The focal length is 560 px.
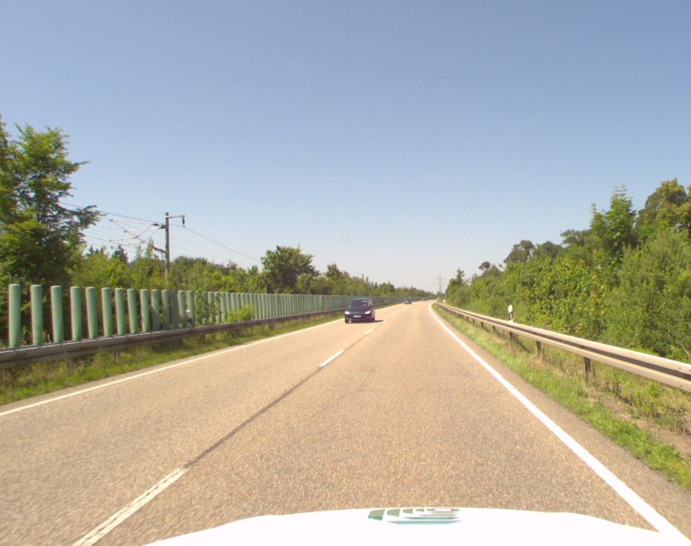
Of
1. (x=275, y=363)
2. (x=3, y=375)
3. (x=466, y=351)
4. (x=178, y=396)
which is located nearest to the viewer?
(x=178, y=396)

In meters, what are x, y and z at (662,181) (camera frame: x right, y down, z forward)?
(38.34, -10.85, 64.29)

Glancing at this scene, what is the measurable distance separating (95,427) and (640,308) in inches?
500

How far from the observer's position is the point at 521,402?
781 centimetres

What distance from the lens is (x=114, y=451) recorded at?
6082 millimetres

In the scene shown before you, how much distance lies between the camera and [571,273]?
26543 millimetres

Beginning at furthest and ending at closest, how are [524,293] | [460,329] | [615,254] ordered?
[524,293]
[460,329]
[615,254]

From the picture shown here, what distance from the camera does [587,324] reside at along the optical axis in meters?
18.2

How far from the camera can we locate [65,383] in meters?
11.2

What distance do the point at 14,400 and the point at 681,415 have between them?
10.6 meters

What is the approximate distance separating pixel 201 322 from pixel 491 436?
16130 mm

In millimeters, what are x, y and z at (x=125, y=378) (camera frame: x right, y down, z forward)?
(-4400, 2135, 11959)

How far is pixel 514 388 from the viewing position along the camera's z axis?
9.00m

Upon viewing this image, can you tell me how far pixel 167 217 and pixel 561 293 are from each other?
114 feet

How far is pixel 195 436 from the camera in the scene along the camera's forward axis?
6587mm

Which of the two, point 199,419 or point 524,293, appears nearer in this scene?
point 199,419

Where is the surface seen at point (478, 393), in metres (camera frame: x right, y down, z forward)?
(2.15, 1.89, 8.72)

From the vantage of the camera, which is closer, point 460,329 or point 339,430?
point 339,430

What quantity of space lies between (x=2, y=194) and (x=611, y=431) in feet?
54.4

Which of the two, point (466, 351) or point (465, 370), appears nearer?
point (465, 370)

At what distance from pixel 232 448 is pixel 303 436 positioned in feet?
2.52

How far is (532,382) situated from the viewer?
9.58 m

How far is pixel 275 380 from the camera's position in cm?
1091
